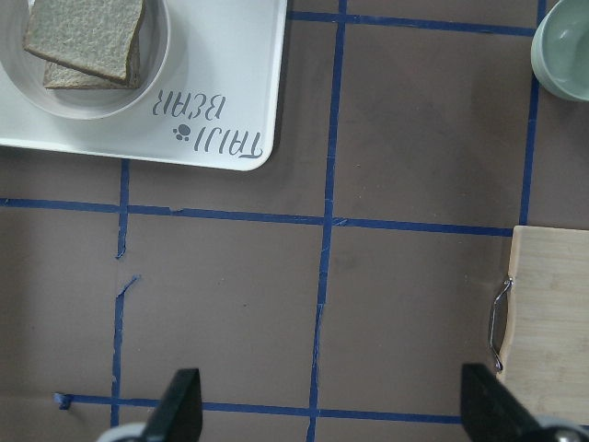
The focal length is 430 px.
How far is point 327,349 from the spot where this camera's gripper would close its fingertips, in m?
0.38

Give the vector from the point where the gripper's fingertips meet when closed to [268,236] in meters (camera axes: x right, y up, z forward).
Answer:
(-0.049, 0.038, 0.357)

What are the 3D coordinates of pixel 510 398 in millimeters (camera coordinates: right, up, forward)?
(60, -51, 120)

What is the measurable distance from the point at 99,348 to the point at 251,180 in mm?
277

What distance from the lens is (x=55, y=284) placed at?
51.3 cm

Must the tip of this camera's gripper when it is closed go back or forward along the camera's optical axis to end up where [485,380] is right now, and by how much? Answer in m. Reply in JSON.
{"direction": "back", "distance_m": 0.029}

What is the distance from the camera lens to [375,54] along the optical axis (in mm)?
505

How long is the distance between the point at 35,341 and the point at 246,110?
380mm

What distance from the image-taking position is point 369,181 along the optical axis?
0.52 m

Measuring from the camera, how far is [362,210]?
1.695 feet

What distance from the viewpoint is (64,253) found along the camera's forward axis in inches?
20.14

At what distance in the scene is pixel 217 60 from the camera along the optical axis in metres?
0.50

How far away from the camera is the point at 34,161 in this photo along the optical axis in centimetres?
50.7

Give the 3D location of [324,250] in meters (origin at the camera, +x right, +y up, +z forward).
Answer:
(0.030, -0.040, 0.519)

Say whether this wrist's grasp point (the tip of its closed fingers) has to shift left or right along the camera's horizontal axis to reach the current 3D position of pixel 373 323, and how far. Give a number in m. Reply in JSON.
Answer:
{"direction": "right", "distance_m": 0.080}

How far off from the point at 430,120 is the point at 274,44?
205 mm

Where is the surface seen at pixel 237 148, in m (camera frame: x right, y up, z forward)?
(-0.074, 0.083, 0.508)

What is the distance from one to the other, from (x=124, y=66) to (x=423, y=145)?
351 mm

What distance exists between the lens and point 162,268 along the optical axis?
51.5cm

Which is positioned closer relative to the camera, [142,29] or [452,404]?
[142,29]

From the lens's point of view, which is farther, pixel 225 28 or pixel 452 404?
pixel 452 404

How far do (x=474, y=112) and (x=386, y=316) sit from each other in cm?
26.9

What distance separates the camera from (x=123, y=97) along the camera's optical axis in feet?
1.65

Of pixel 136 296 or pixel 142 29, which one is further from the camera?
pixel 136 296

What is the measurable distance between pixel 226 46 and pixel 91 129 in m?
0.19
